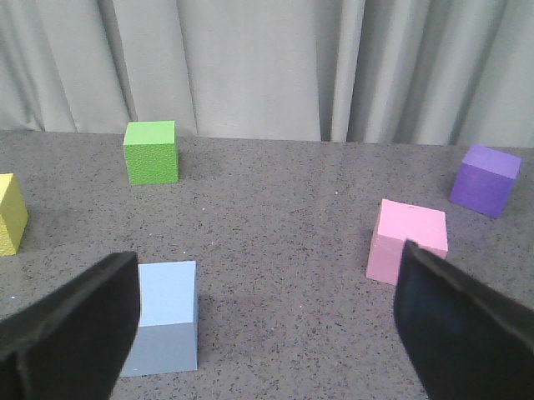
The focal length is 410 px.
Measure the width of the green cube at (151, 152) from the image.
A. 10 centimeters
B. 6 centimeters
B
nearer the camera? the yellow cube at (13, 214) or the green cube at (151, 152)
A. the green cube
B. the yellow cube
B
